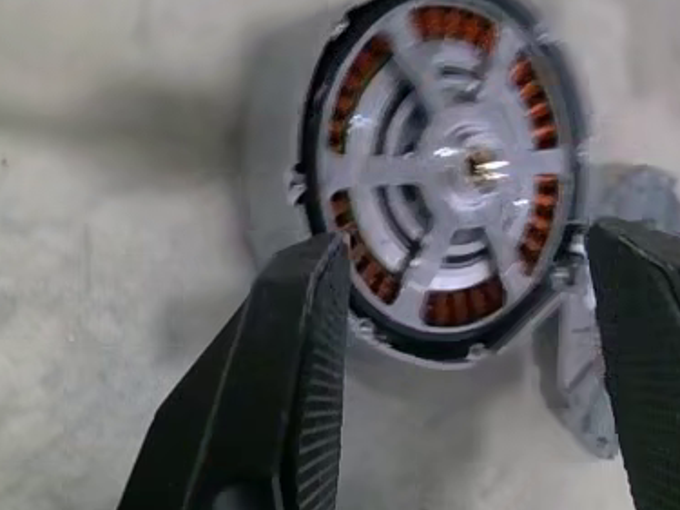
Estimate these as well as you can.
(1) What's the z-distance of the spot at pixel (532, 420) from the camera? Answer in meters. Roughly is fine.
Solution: It's roughly 0.17 meters from the lens.
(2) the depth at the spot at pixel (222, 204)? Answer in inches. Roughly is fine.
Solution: Its depth is about 5 inches.
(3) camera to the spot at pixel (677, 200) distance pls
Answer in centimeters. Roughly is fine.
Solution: Maybe 21 centimeters.
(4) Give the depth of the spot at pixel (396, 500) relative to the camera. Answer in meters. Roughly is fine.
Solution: Somewhere near 0.15 meters.
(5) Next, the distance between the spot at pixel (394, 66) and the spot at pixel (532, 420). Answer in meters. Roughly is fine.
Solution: Looks like 0.09 meters.
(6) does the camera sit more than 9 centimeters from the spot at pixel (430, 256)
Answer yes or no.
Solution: Yes.
